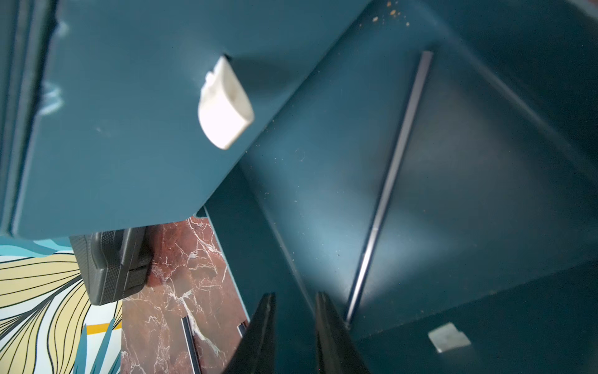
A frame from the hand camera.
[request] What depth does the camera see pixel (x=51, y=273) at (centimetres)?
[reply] About 37.0 cm.
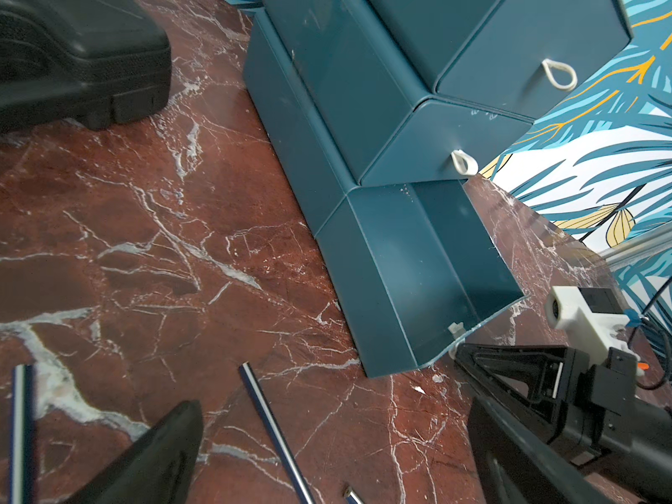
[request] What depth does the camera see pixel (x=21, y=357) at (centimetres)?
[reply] About 14.1 cm.
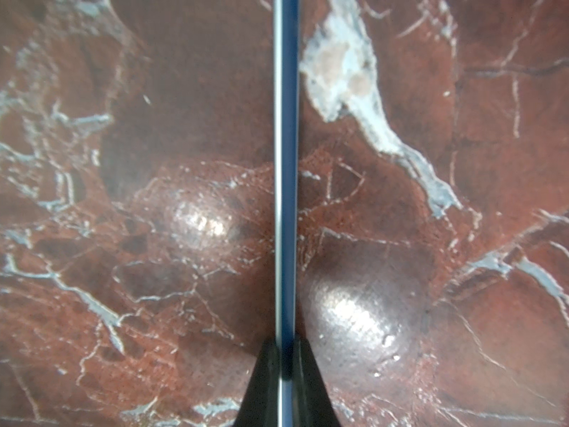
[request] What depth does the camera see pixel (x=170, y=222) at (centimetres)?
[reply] About 8.3 cm.
